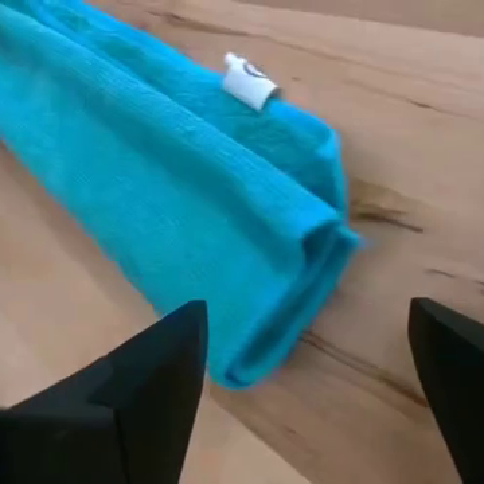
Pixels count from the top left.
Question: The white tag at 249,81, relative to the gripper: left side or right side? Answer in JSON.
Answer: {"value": "left"}

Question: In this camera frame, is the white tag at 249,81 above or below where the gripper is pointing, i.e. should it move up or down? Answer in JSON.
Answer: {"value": "up"}

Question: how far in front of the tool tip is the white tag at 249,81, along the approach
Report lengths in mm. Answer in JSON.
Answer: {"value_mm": 62}

